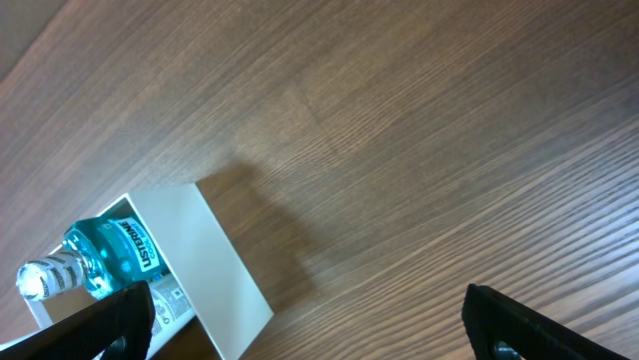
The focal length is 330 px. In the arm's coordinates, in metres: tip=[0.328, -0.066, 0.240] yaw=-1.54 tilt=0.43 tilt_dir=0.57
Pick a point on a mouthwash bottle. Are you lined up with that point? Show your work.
Mouthwash bottle: pixel (107, 258)
Where the gripper would land: (373, 198)
Gap right in the picture: about -0.211 m
Gap up in the picture: about -0.044 m
Picture right, in the arm's axes = (cos(yaw), sin(yaw)) = (cos(-1.54), sin(-1.54)) = (0.031, -1.000)
Picture up, in the arm's axes = (-sin(yaw), cos(yaw)) = (1.000, 0.031)
Move = gap right * picture right + gap up * picture up = -0.211 * (0.031, -1.000) + (-0.044) * (1.000, 0.031) = (-0.051, 0.210) m
New position = tip + move = (0.328, -0.066) + (-0.051, 0.210) = (0.277, 0.144) m
Length of the move = sqrt((-0.051)^2 + 0.210^2) = 0.216 m
Lined up (within 0.02 m)? 0.216 >= 0.02, so no
